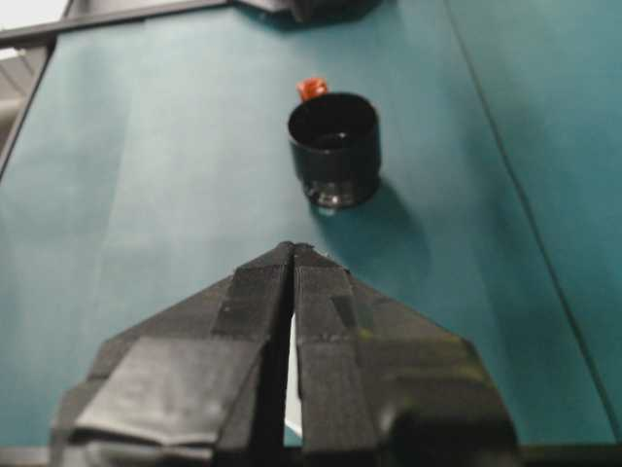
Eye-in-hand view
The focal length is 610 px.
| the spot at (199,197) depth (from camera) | 52 centimeters |
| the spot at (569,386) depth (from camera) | 37 centimeters |
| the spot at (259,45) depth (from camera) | 67 centimeters |
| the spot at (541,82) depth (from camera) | 56 centimeters |
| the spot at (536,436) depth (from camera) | 35 centimeters |
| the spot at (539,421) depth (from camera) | 36 centimeters |
